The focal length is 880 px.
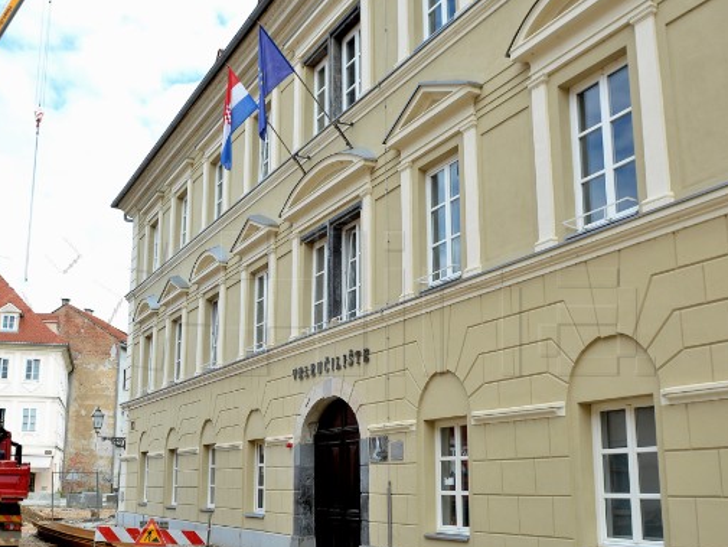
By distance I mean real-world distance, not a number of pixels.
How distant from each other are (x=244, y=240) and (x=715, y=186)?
39.5 ft

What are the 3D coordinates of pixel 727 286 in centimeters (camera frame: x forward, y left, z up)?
(814, -325, -12)

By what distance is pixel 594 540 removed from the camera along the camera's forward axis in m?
9.31

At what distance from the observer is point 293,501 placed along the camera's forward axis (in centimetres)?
1574

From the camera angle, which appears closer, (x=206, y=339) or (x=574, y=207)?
(x=574, y=207)

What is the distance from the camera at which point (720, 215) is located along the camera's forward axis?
8.27 meters

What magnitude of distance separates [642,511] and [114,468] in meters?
54.2

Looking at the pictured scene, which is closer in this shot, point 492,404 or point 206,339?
point 492,404

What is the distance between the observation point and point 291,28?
17968mm

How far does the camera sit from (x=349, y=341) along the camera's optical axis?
568 inches

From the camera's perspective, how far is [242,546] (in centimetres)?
1758

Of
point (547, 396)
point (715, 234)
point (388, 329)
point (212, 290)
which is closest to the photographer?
point (715, 234)

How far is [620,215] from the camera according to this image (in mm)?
9546

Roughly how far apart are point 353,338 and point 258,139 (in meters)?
7.14

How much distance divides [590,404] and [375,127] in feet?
21.1

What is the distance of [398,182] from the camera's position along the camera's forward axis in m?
13.4

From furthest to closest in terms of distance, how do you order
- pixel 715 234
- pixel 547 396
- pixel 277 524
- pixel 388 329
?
pixel 277 524 → pixel 388 329 → pixel 547 396 → pixel 715 234

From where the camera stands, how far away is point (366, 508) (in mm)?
13381

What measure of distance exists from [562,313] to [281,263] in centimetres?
828

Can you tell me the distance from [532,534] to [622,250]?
333 centimetres

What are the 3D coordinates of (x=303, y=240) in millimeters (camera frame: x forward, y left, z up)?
(16430, 1132, 615)

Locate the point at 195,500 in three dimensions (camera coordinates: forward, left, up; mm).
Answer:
(20759, 4031, -5412)

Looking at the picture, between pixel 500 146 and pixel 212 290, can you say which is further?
pixel 212 290
